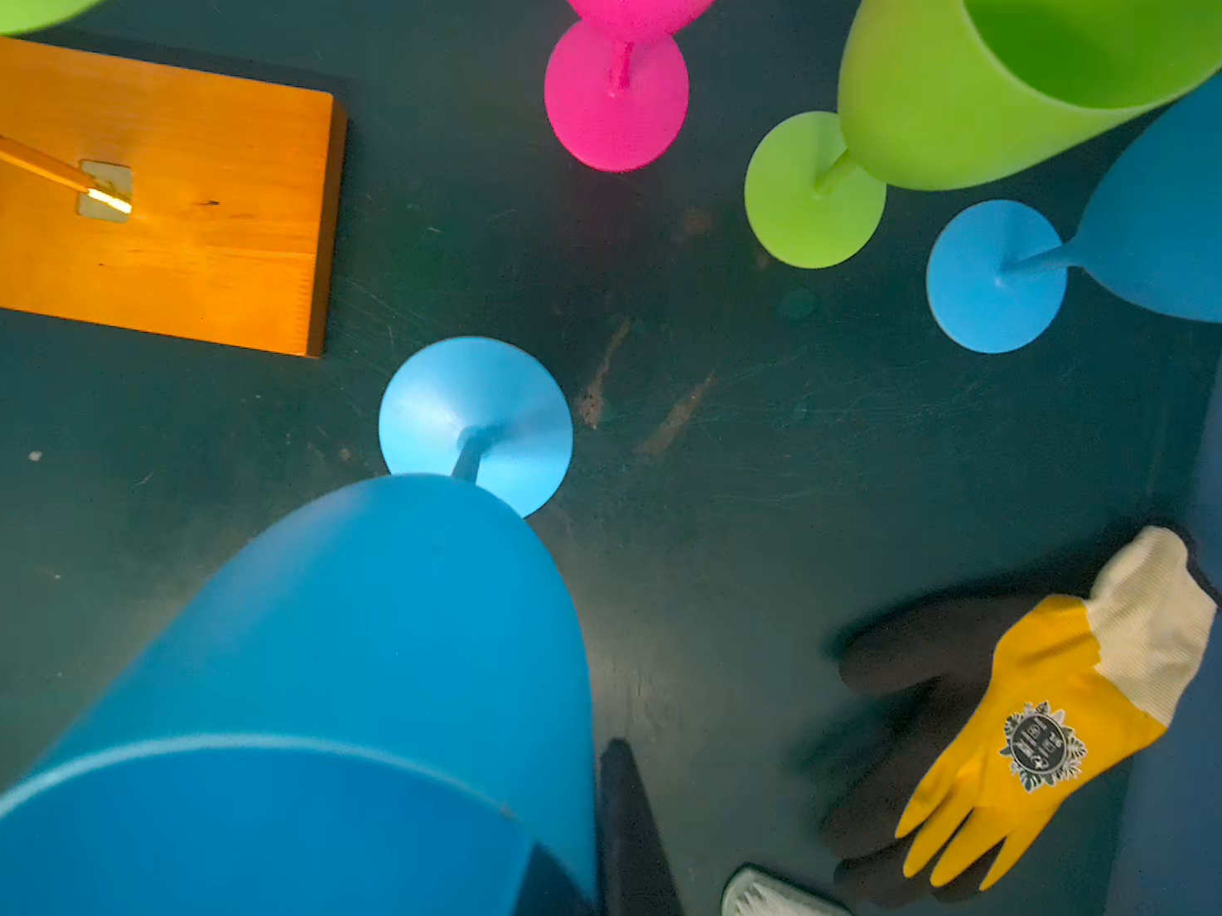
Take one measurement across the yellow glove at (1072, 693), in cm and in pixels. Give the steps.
Real span ≈ 19.3 cm
Edges: (918, 830), (1197, 583)
Span in the image = sqrt((1197 - 918)^2 + (830 - 583)^2) = 373 px
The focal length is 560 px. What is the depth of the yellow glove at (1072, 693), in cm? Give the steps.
Depth = focal length * real span / span in the image = 560 * 19.3 / 373 = 29.0 cm
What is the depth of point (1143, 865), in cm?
32.8
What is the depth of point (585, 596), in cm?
31.1
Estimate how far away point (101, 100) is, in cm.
27.1
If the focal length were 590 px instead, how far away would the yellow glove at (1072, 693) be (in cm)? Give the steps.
Depth = focal length * real span / span in the image = 590 * 19.3 / 373 = 30.5 cm
